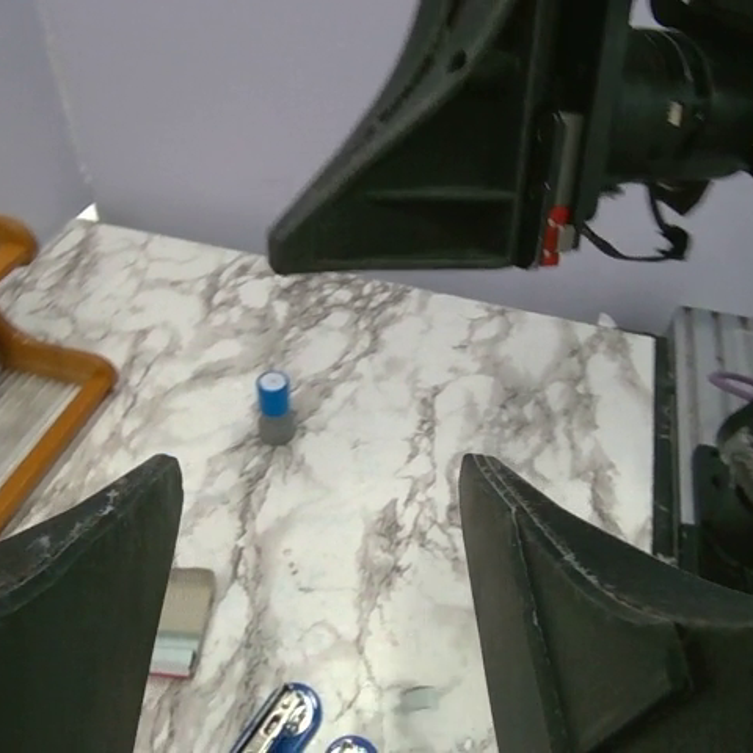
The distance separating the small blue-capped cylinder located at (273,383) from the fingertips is 428 mm.
